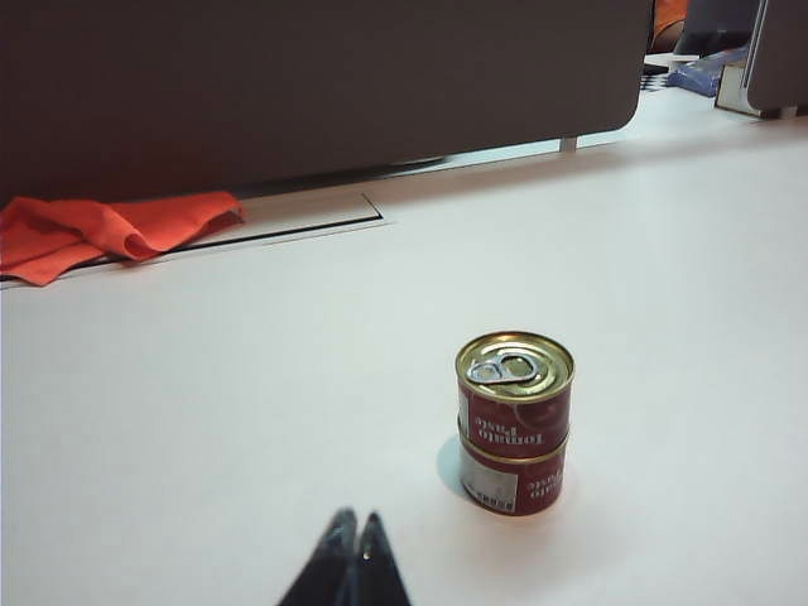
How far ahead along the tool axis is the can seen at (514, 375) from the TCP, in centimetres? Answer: 14.5 cm from the fingertips.
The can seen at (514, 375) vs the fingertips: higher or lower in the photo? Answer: In the photo, the can seen at (514, 375) appears higher than the fingertips.
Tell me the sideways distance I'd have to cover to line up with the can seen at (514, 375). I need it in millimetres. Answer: Close to 52 mm right.
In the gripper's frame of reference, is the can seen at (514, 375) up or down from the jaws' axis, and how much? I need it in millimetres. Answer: Move the gripper 73 mm down.
